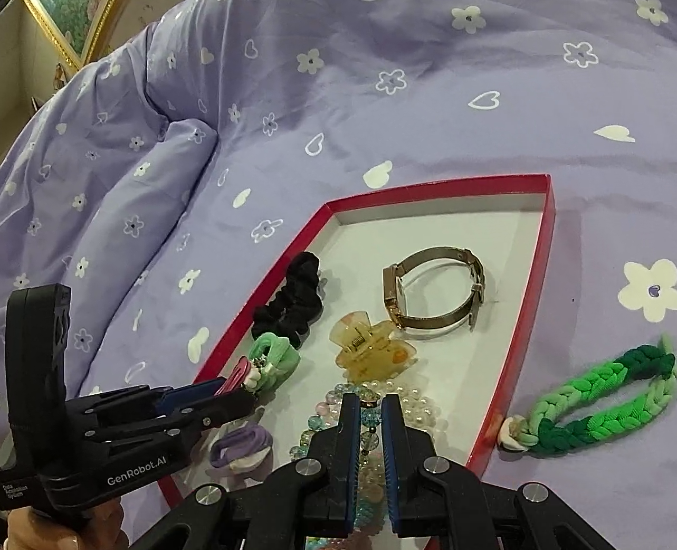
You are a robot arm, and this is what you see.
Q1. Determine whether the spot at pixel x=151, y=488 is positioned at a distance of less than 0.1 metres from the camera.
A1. no

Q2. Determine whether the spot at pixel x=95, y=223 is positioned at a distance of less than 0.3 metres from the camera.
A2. no

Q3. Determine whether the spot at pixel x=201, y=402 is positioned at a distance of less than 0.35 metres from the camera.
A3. yes

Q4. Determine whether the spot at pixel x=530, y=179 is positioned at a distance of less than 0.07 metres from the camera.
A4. no

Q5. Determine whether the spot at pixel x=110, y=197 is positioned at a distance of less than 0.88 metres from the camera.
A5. yes

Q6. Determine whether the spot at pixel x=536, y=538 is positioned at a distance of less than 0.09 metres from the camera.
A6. yes

